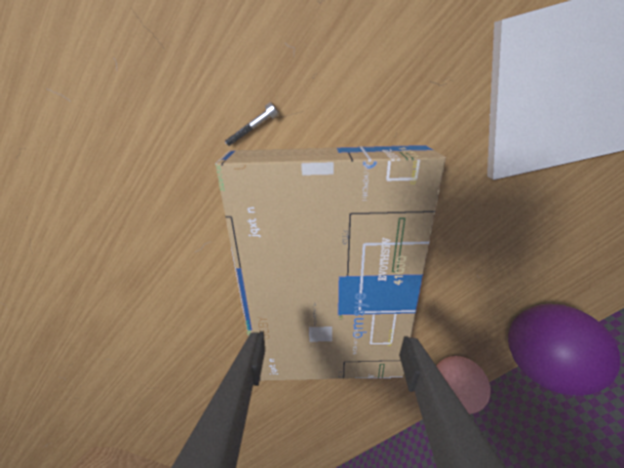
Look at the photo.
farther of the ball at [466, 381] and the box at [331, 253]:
The ball
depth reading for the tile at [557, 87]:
13.9 cm
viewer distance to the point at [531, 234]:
18.5 cm
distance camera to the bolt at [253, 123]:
14.6 cm
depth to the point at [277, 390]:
26.0 cm
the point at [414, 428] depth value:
61.1 cm
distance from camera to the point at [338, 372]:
20.6 cm
